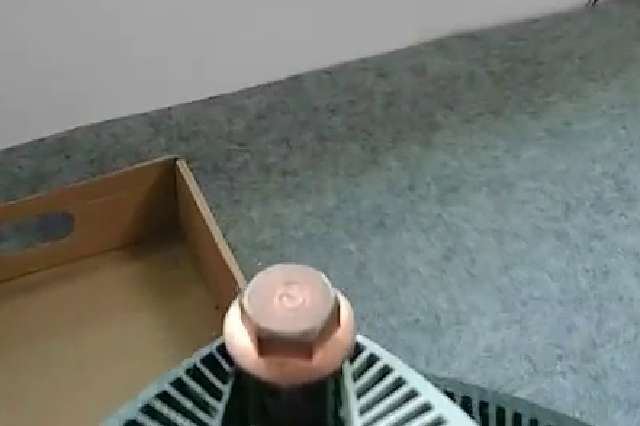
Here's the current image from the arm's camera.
Q1. Which is it for the box seen at (3, 325) to reach the copper-coloured bolt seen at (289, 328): farther from the camera, or closer to it?
A1. closer

Q2. In image coordinates, is the box seen at (3, 325) located right or left of the copper-coloured bolt?
A2. left

Q3. In terms of width, is the copper-coloured bolt larger than 0.0099 meters?
A3. yep

